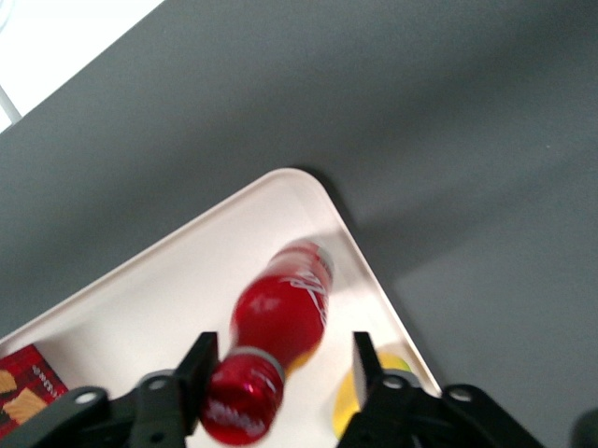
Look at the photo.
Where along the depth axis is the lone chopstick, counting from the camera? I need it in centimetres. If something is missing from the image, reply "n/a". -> n/a
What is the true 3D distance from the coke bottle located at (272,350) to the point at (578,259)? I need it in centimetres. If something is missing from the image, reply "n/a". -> They're about 26.2 centimeters apart.
